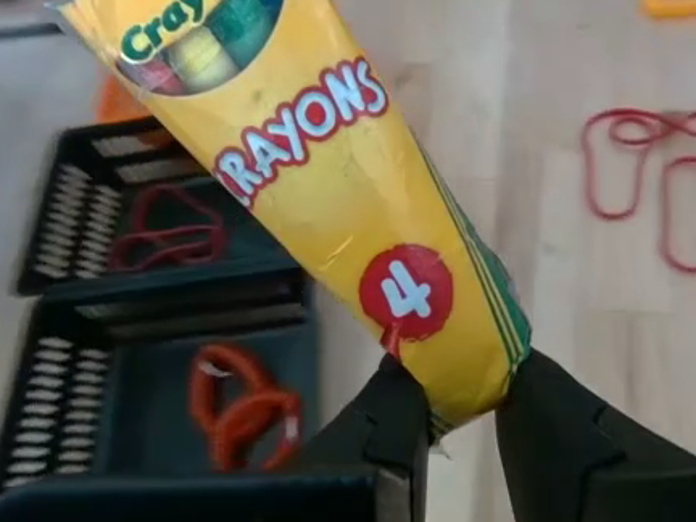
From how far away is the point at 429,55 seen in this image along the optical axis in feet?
1.198

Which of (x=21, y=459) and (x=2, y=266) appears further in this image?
(x=2, y=266)

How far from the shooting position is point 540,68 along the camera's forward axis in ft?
1.099

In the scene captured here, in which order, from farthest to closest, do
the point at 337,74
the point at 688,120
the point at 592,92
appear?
the point at 592,92 → the point at 688,120 → the point at 337,74

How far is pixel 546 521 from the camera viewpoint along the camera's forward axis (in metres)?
0.068

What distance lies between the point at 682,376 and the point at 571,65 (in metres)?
0.208

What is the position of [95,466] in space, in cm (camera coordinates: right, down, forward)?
(-13.5, 11.1, 29.6)

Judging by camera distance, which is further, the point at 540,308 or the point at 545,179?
the point at 545,179

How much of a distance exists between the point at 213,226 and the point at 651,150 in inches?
10.74

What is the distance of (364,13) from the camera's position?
40.1 cm

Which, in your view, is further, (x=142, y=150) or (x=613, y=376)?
(x=142, y=150)

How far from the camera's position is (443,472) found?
0.811ft

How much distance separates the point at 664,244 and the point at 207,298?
245 millimetres

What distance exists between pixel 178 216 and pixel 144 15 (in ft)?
0.974

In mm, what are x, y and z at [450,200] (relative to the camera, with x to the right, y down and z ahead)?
(16, -10, 82)

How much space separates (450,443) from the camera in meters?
0.252

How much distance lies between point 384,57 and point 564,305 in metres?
0.221

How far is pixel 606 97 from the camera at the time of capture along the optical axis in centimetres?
31.1

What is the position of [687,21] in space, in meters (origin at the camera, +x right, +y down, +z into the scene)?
(0.223, -0.158, 0.319)

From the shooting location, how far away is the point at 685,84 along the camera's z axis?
0.300 meters

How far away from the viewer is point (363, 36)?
0.391 metres

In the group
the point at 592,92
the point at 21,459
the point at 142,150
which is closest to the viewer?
the point at 21,459

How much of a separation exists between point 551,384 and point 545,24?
1.128 ft
